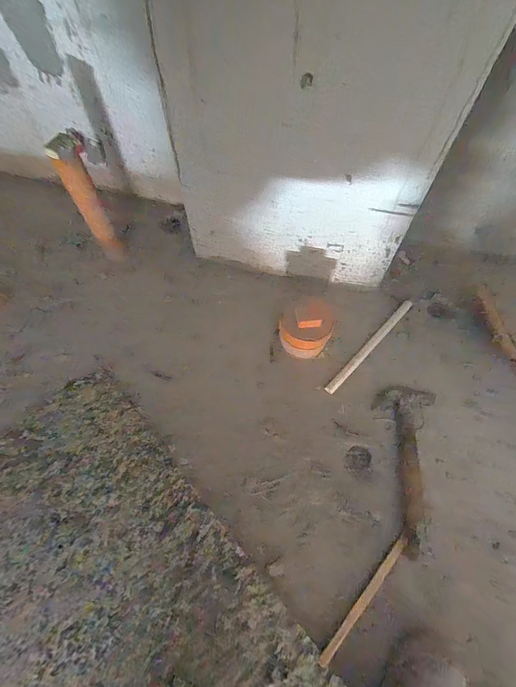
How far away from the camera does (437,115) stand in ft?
1.591

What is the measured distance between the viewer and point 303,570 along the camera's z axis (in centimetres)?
55.2

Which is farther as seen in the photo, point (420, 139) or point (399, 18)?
point (420, 139)

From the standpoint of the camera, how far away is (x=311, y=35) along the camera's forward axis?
0.437m

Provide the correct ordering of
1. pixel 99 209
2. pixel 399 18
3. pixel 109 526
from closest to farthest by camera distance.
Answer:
pixel 399 18 → pixel 109 526 → pixel 99 209

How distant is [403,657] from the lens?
18.87 inches

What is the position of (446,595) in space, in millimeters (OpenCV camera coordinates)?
(316, 423, 532)

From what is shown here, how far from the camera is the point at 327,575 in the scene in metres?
0.549

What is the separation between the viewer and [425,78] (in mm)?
457

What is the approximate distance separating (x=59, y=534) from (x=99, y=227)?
2.213ft

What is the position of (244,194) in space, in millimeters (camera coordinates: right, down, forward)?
(-29, -328, 699)

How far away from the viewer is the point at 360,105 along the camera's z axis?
1.657 feet

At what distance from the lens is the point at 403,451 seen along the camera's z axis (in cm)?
62.9

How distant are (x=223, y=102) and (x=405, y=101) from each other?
0.991 ft

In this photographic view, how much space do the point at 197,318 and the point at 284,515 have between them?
1.560 feet

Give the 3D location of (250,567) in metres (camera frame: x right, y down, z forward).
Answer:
(-0.013, 0.388, 0.549)

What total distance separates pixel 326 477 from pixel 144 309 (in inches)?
22.67

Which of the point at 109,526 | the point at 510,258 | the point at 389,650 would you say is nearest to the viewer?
the point at 389,650

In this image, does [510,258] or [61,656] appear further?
[510,258]

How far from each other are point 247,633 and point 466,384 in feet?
2.111

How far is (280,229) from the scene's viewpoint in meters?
0.739

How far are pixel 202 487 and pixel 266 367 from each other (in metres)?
0.282

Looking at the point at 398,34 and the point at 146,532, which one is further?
the point at 146,532
